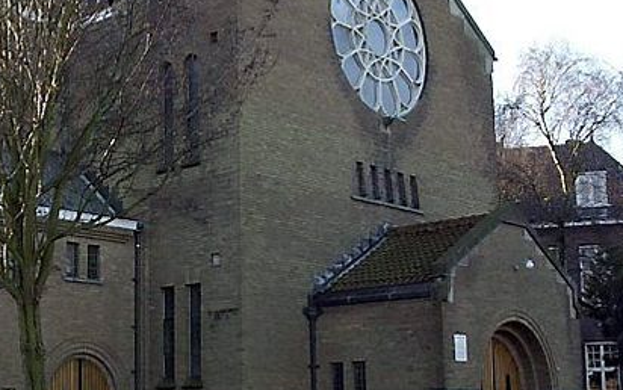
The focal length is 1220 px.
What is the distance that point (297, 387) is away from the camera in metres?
28.7

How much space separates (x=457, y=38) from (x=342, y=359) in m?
12.7

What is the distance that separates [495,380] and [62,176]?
16.4 meters

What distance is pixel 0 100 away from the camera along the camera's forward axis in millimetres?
14942

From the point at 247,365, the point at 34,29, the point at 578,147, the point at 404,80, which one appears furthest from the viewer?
the point at 578,147

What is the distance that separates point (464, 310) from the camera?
1087 inches

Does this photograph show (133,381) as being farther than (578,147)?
No

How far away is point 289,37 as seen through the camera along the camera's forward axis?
100ft

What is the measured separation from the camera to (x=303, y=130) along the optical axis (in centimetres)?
3048

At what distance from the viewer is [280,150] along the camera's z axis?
29.6m

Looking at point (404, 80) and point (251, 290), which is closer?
point (251, 290)

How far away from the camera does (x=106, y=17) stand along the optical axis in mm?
16994

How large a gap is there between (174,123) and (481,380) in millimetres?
10976

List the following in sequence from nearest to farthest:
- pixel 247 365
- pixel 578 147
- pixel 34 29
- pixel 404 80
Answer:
pixel 34 29 < pixel 247 365 < pixel 404 80 < pixel 578 147

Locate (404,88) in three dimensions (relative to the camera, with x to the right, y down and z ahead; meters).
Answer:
(2.55, -2.98, 34.86)

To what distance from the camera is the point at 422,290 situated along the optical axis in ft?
89.5

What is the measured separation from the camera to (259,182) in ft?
94.4

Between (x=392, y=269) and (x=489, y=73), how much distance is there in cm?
1196

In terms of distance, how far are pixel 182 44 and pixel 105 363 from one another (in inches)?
313

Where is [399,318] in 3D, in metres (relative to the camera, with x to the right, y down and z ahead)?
(1.94, 2.75, 27.77)

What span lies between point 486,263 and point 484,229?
0.79m

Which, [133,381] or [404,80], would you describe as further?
[404,80]

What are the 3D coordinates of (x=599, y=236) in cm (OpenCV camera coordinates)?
(1269, 187, 5692)
